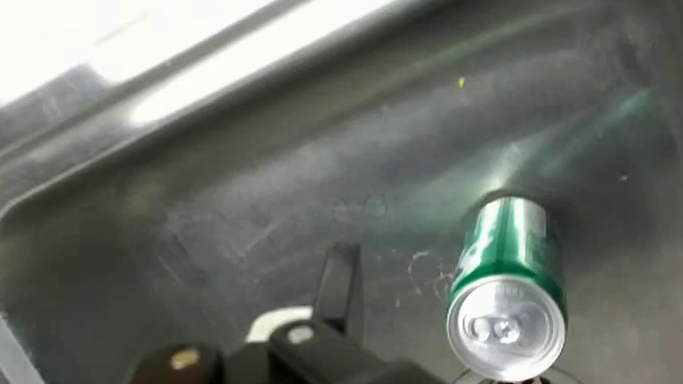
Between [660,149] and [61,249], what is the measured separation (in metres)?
0.336

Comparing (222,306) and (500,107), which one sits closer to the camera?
(500,107)

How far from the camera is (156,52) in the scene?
26.9 centimetres

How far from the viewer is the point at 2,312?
357mm

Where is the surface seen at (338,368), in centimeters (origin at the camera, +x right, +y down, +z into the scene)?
(0.0, 2.8, 10.3)

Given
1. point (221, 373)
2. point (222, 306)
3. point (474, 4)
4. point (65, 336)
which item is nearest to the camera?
point (221, 373)

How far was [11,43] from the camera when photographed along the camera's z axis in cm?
29.1

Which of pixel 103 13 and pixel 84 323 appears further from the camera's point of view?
pixel 84 323

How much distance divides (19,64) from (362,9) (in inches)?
6.03

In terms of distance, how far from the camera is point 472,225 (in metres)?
0.393

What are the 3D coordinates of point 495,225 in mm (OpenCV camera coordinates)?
(81, 17, 335)

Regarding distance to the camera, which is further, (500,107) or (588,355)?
(588,355)

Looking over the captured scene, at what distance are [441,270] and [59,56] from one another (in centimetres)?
24.5

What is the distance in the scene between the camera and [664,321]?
1.243 ft

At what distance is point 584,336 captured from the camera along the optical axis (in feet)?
1.311

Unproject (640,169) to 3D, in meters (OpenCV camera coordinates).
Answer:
(0.167, -0.013, 0.350)

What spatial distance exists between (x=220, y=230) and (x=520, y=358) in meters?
0.230

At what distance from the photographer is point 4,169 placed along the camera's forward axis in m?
0.319

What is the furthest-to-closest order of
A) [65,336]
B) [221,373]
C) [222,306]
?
[222,306], [65,336], [221,373]

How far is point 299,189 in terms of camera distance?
0.421 metres

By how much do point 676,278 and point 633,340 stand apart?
0.050 metres

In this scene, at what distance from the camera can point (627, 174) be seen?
1.159ft

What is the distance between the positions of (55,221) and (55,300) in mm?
44
